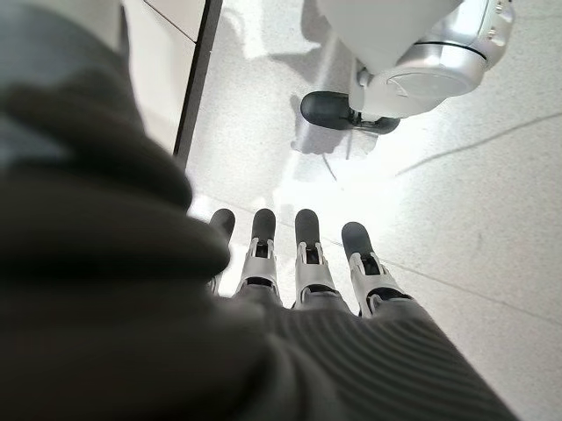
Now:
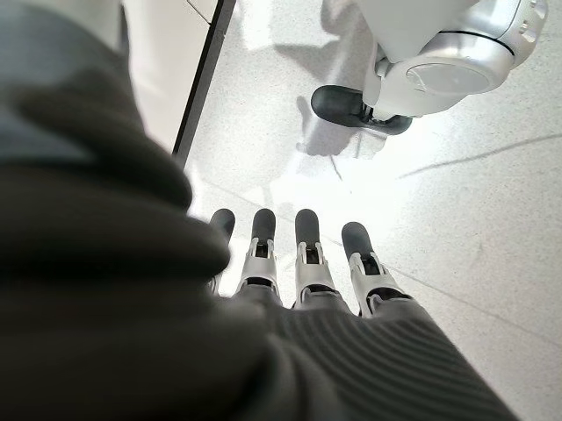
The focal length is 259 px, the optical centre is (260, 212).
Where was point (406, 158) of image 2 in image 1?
[398, 155]
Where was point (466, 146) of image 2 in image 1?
[456, 138]
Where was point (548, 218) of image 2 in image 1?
[543, 202]
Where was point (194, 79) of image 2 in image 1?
[185, 96]
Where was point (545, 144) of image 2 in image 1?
[533, 130]
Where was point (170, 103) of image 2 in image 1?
[164, 123]
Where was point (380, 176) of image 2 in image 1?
[375, 175]
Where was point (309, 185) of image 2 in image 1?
[306, 189]
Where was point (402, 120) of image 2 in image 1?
[390, 120]
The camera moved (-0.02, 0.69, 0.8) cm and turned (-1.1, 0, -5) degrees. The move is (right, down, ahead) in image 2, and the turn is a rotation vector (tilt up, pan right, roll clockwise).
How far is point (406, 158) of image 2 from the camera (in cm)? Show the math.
In image 1: (398, 155)
Lens distortion: small
With the camera's turn undone = (398, 155) rotated by (1.1, 0, 5) degrees = (403, 162)
Disparity in y = 162 - 158 = 4 px, too small to triangulate
Depth by eye ≈ 51.5 cm
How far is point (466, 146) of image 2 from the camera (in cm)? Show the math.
In image 1: (456, 138)
Lens distortion: small
With the camera's turn undone = (456, 138) rotated by (1.1, 0, 5) degrees = (463, 150)
Disparity in y = 150 - 146 = 4 px, too small to triangulate
Depth by eye ≈ 48.6 cm
